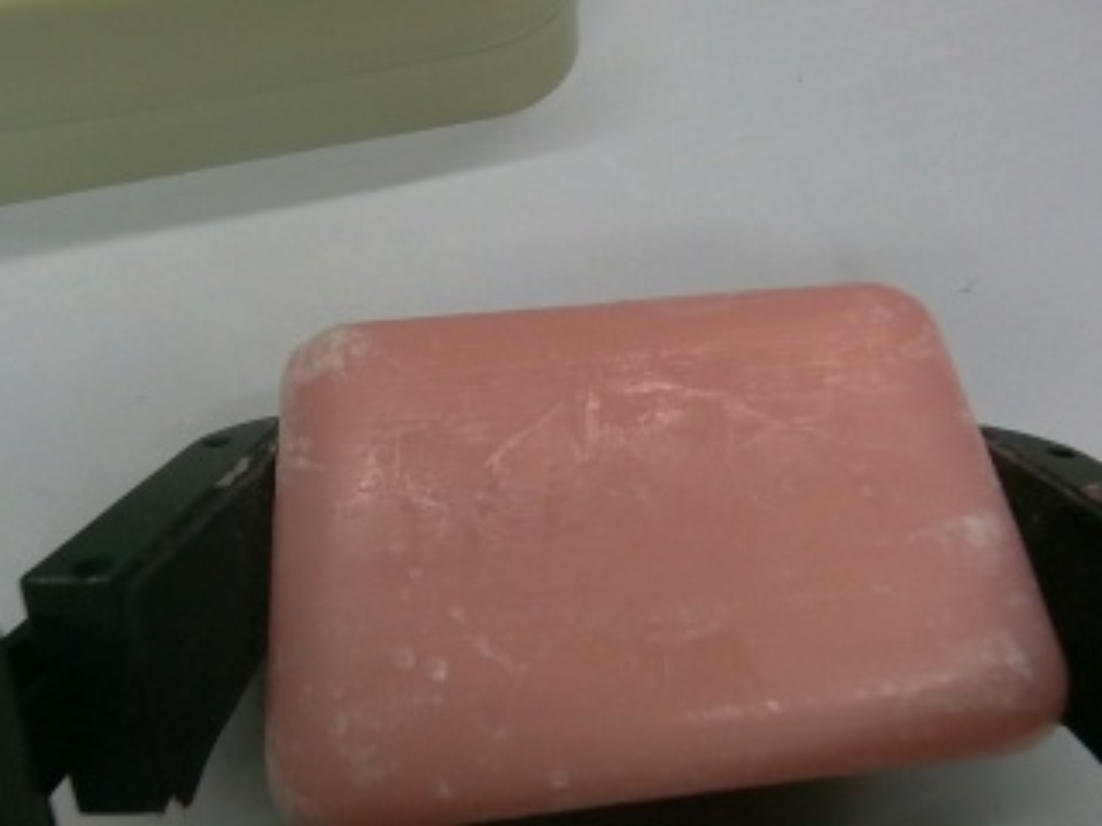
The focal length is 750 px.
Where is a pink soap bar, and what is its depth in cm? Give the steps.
Pixel: (656, 576)
Edge pixels: (272, 584), (1010, 525)
Apparent span = √((1010 − 272)² + (584 − 525)²) = 740 px
True span ≈ 6.9 cm
Distance = focal length × true span / apparent span = 750 × 6.9 / 740 = 7.0 cm
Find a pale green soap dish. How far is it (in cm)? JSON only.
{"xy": [5, 98], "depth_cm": 10.8}
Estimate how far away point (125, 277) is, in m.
0.117
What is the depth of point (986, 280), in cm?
12.1
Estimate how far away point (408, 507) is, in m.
0.068
